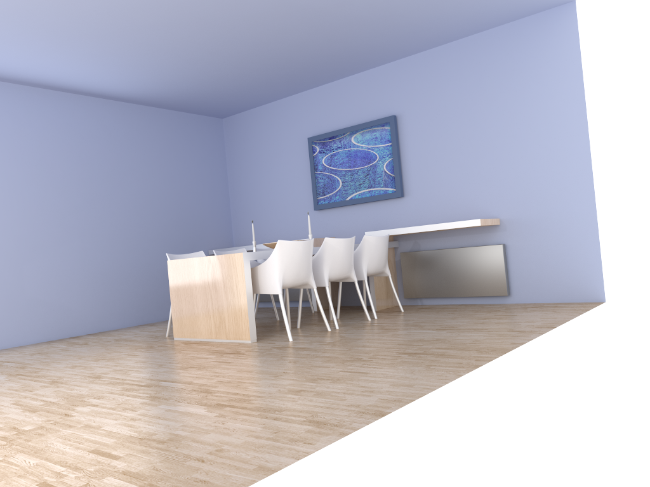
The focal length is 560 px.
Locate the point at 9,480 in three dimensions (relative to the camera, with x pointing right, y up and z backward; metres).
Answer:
(-1.04, -0.78, -1.85)

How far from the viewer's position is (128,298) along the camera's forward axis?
261 inches

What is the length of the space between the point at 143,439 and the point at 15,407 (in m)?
1.19

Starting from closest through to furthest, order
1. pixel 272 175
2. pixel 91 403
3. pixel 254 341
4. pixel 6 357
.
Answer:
pixel 91 403
pixel 254 341
pixel 6 357
pixel 272 175

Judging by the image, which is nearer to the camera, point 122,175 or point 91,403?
point 91,403

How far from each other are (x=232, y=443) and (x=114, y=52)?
439 centimetres

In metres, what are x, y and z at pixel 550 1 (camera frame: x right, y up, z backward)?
(1.99, 2.15, -4.99)

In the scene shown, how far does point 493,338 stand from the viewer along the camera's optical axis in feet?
12.1

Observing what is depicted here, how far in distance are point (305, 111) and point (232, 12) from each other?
2474mm

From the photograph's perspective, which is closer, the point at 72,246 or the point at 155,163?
the point at 72,246

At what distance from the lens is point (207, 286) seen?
4.75 meters

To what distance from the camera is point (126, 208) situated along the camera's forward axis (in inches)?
264

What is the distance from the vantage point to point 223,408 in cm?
252

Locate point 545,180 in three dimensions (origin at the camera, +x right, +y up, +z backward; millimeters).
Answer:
(2055, 588, -5245)

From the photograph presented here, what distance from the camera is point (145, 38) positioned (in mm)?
4989

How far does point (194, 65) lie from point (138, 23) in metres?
1.12

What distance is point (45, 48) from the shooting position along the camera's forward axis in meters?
5.01

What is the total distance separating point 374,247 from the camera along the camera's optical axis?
5413 millimetres

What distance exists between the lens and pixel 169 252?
7139 mm

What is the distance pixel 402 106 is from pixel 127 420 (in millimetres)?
4669

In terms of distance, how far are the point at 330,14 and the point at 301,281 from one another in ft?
7.56

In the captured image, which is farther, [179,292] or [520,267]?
[520,267]

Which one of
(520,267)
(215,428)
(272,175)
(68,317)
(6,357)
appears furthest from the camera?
(272,175)
